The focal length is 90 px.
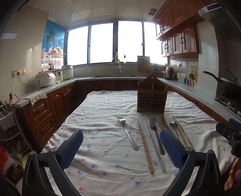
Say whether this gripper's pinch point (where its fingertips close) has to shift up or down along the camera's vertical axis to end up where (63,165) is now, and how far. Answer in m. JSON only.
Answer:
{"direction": "down", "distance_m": 0.019}

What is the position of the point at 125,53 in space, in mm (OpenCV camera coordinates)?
(91, -1161, 1946)

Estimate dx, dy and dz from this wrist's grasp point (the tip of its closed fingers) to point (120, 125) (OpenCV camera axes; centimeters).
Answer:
(-0.3, 5.8, 26.4)

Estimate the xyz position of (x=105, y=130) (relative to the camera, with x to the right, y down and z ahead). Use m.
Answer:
(-0.064, 0.107, 0.361)

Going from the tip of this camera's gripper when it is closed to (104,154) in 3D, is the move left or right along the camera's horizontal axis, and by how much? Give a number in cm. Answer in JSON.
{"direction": "left", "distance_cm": 5.0}

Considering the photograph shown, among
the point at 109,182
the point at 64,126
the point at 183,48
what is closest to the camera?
the point at 109,182

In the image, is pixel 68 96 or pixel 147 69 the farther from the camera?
pixel 147 69

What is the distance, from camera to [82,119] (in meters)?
0.43

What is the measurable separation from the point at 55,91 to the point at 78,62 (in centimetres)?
137.0

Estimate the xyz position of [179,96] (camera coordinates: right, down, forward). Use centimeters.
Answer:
(55.9, -7.2, 78.5)

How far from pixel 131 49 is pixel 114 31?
616mm

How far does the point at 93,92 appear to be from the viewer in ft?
2.75

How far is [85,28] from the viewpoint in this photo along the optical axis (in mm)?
1677

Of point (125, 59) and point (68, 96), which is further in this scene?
point (125, 59)

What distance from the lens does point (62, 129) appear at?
13.51 inches

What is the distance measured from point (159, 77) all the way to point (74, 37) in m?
2.42

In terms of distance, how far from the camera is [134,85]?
5.210 ft

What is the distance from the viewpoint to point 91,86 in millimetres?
1616

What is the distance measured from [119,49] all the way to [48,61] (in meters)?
1.69

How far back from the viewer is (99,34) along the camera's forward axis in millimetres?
1726

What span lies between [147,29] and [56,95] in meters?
2.40

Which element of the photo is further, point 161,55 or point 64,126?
point 161,55

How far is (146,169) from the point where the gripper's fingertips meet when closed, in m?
0.17

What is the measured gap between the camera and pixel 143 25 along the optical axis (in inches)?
62.52

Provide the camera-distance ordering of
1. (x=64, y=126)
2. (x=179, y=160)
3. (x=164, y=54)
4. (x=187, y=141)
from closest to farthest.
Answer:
(x=179, y=160), (x=187, y=141), (x=64, y=126), (x=164, y=54)

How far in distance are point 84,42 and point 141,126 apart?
2391 millimetres

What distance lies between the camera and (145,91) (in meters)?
0.47
